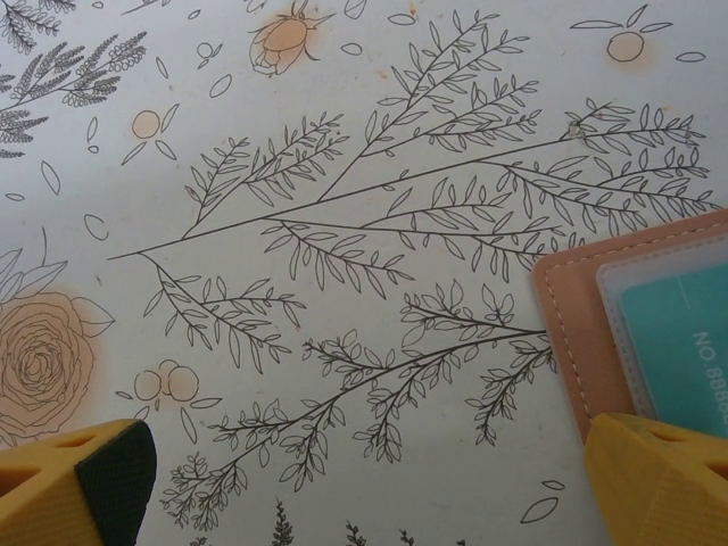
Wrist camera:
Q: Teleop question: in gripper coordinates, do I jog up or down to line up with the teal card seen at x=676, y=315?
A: Up
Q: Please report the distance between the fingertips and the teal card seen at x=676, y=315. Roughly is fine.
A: About 3 inches
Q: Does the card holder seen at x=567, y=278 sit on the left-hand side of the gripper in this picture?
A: Nope
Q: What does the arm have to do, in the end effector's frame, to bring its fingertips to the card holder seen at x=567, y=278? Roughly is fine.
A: Right: 2 inches; up: 1 inch; forward: 1 inch
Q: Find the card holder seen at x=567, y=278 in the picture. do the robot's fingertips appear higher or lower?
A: Lower
